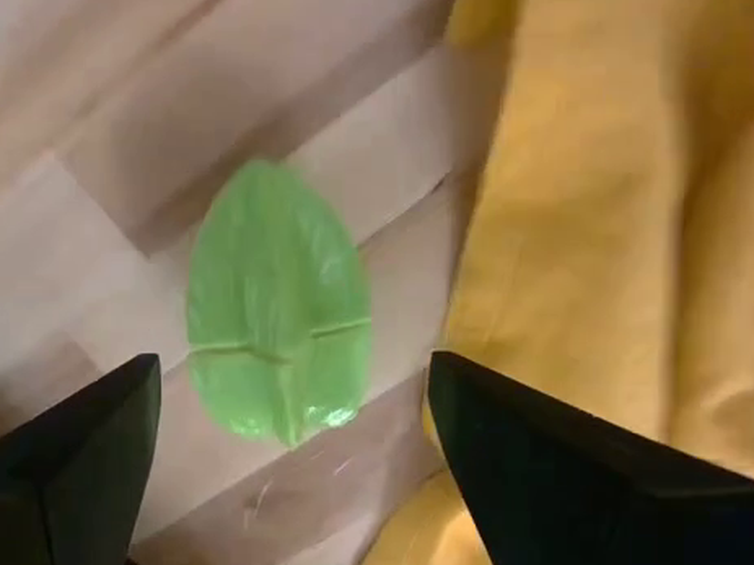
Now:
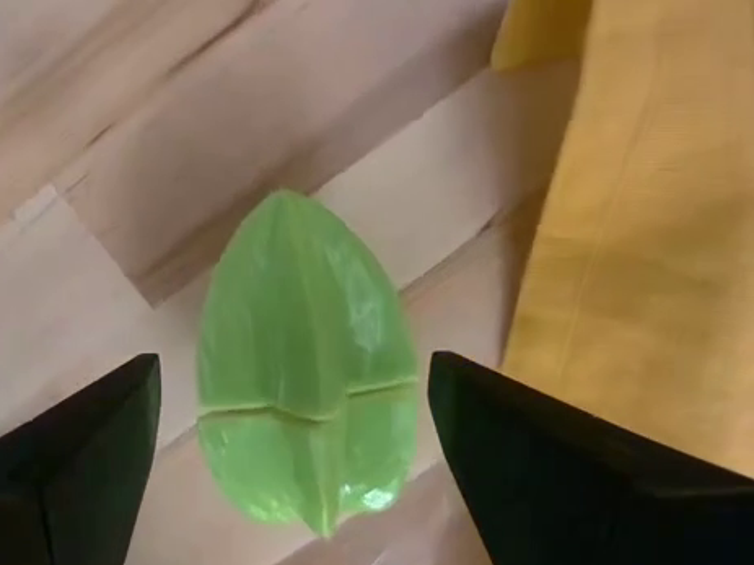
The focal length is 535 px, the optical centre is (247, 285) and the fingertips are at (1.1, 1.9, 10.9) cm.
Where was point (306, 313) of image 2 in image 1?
[278, 270]
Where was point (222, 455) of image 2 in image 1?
[209, 384]
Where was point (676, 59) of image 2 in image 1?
[592, 55]
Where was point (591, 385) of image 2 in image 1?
[523, 324]
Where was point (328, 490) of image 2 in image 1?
[294, 412]
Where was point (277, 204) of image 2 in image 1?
[251, 176]
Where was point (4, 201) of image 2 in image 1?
[6, 167]
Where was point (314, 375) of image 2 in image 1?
[284, 321]
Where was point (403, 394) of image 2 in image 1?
[359, 333]
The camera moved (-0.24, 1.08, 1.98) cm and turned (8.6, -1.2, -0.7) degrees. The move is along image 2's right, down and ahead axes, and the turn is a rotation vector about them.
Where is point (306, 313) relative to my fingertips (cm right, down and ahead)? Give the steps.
In image 1: (278, 270)
Lens distortion: small
Without the rotation = (278, 270) rotated by (-8.6, 1.2, 0.7) degrees = (289, 351)
Parallax in y = 351 - 313 = 38 px
Pixels from centre = 351 - 285 = 66 px
Depth = (focal length × move down - pixels from centre × move ahead) / parallax = (535 × 1.08 - 66 × 1.98) / 38 = (577.8 - 130.68) / 38 = 447.12 / 38 = 11.8 cm
Right of the camera = (x - centre x) × depth / focal length = (306 - 247) × 11.8 / 535 = 1.3 cm
Down from the camera = (y - centre y) × depth / focal length = (313 - 285) × 11.8 / 535 = 0.6 cm
Offset = (right, down, depth) - fingertips = (1.3, 0.6, 11.8) - (1.1, 1.9, 10.9) = (0.2, -1.3, 0.9) cm
If I closed now, would that point be between the fingertips? maybe
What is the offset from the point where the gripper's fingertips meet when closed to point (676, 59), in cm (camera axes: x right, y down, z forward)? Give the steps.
In image 1: (592, 55)
Lens distortion: small
Without the rotation = (592, 55) rotated by (-8.6, 1.2, 0.7) degrees = (592, 147)
Parallax in y = 147 - 59 = 88 px
Pixels from centre = 147 - 285 = -138 px
Depth = (focal length × move down - pixels from centre × move ahead) / parallax = (535 × 1.08 - (-138) × 1.98) / 88 = (577.8 - (-273.24)) / 88 = 851.04 / 88 = 9.7 cm
Right of the camera ≈ 7.9 cm
Down from the camera ≈ -4.2 cm
Offset = (right, down, depth) - fingertips = (7.9, -4.2, 9.7) - (1.1, 1.9, 10.9) = (6.8, -6.1, -1.2) cm
If I closed now, would that point be between the fingertips? no
